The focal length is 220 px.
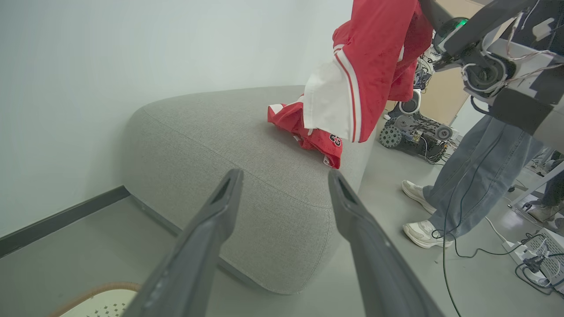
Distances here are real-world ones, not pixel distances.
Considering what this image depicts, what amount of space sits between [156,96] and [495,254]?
1.607m

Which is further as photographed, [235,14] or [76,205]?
[235,14]

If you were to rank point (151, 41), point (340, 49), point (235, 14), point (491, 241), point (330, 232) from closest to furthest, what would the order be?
point (340, 49), point (330, 232), point (151, 41), point (235, 14), point (491, 241)

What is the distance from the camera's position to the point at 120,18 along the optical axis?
41.7cm

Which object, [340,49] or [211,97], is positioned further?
[211,97]

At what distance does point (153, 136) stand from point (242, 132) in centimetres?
19.4

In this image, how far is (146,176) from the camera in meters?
0.498

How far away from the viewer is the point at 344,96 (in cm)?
34.5

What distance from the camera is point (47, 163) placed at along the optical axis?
0.435 meters

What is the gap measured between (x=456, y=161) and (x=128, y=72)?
1.214 metres

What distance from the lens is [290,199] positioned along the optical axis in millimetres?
393

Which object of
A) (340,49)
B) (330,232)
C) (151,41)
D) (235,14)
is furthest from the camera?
(235,14)

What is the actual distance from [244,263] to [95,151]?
46.5cm

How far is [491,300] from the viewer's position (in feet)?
2.476

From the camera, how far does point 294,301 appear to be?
57.9 cm

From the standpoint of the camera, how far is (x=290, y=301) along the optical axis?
0.575 meters

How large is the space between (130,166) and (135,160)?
3.2cm

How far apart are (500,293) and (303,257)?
0.978 m

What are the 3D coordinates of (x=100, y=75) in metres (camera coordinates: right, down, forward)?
(-0.399, -0.205, 0.441)

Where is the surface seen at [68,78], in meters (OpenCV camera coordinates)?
(-0.427, -0.181, 0.396)

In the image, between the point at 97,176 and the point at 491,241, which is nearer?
the point at 97,176

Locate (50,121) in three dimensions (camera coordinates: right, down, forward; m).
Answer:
(-0.475, -0.097, 0.403)

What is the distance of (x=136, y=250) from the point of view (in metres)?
0.543
